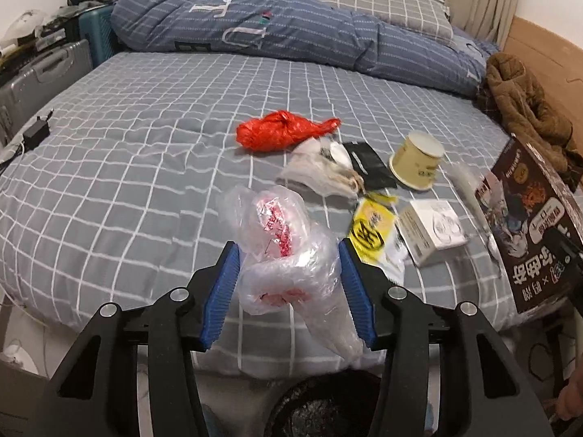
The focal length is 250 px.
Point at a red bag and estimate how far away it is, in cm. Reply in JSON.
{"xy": [281, 131], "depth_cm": 35.4}
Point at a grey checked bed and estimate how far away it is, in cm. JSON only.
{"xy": [127, 165], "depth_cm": 31.0}
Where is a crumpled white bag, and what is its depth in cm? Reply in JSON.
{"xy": [322, 169], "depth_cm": 32.0}
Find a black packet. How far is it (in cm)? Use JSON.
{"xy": [367, 163], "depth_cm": 37.7}
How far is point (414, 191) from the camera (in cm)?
35.4
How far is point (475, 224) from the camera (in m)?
0.31
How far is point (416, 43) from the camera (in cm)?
72.8
